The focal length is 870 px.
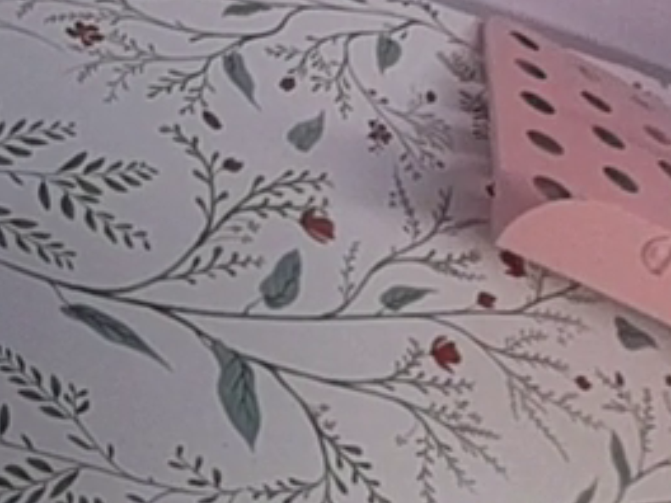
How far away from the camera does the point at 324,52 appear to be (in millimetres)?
420

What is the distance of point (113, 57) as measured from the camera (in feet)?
1.145

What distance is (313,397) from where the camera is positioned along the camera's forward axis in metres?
0.310

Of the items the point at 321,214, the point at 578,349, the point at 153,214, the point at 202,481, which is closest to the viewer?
the point at 202,481

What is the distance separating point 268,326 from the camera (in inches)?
12.45

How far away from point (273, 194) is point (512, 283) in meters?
0.123

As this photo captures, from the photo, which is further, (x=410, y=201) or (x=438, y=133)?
(x=438, y=133)

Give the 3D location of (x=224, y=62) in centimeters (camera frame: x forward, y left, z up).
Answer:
(38.1, 4.8, 8.5)

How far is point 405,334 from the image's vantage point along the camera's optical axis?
13.69 inches

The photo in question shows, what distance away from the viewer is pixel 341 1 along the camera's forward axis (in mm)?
452

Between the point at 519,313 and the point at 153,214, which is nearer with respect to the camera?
the point at 153,214

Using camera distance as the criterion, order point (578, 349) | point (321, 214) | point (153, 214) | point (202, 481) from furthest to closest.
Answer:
point (578, 349) > point (321, 214) > point (153, 214) > point (202, 481)

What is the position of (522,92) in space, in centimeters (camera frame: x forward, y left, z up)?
(43.7, -9.7, 8.1)

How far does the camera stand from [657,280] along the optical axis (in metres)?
0.367

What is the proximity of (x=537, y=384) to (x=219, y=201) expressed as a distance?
159mm

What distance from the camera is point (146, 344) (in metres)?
0.287

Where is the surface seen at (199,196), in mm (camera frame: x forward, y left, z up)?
(332, 52, 21)

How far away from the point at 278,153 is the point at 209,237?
60 millimetres

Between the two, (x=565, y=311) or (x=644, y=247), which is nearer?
(x=644, y=247)

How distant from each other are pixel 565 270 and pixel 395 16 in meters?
0.185

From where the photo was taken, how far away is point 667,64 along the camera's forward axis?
0.654m

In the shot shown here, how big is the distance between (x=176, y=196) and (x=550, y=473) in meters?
0.190

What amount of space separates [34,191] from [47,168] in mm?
12
